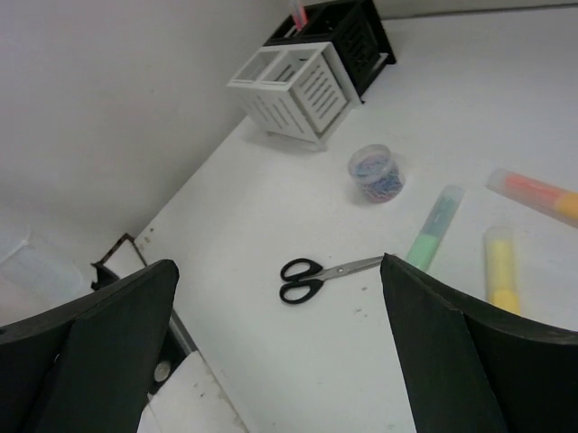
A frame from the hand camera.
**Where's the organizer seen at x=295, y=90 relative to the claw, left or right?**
I'd say right.

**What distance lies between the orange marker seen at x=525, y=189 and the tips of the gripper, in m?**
Close to 0.340 m.

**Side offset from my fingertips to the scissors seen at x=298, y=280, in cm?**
Just about 1.6 cm right.

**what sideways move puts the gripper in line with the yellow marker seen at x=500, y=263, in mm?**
Close to 208 mm right.

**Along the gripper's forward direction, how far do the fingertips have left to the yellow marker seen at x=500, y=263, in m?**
Looks like 0.104 m.

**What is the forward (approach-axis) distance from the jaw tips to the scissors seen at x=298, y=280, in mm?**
The scissors seen at x=298, y=280 is 160 mm ahead.

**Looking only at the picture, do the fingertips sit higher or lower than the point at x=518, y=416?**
In the picture, the fingertips appear higher than the point at x=518, y=416.

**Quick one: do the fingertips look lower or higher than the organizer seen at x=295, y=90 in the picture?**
The fingertips are lower in the picture.

